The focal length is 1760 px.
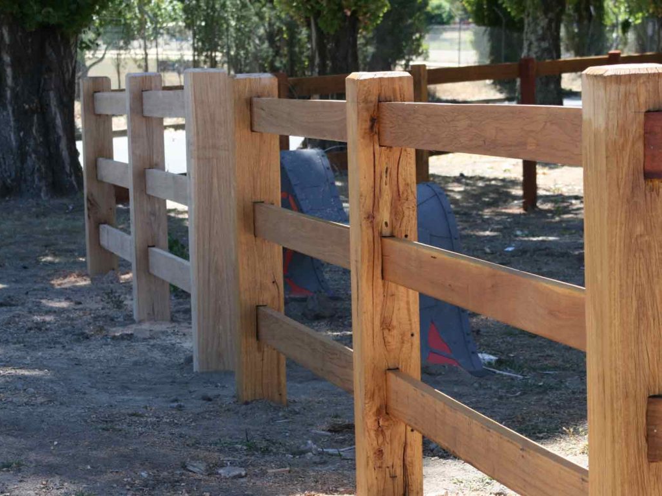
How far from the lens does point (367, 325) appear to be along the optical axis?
5.42 m

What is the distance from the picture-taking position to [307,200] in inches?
442

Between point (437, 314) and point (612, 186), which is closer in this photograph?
point (612, 186)

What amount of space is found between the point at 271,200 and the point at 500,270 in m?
3.41

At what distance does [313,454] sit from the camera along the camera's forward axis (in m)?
7.04

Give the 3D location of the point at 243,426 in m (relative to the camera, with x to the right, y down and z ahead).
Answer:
(-0.38, 0.78, 7.64)

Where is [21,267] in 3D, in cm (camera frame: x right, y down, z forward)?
(-258, 16, 1474)

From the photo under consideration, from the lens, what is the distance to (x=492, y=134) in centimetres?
435

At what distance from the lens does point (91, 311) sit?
39.5ft

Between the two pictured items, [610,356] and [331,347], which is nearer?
[610,356]

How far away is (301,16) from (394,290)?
2209cm

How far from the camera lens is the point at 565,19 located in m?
57.3

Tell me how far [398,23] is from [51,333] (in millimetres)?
38247

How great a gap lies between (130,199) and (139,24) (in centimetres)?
4251

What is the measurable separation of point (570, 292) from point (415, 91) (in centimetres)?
1459

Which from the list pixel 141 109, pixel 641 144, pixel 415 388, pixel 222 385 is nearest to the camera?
pixel 641 144

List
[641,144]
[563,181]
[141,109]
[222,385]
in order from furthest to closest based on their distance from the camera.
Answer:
[563,181] > [141,109] > [222,385] > [641,144]

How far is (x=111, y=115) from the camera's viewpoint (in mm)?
13161

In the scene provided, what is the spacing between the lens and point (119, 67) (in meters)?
48.9

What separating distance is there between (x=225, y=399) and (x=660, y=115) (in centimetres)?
531

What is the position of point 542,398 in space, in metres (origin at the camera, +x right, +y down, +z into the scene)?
(1.00, 0.71, 8.35)

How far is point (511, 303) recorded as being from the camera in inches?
170

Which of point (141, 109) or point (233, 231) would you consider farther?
point (141, 109)
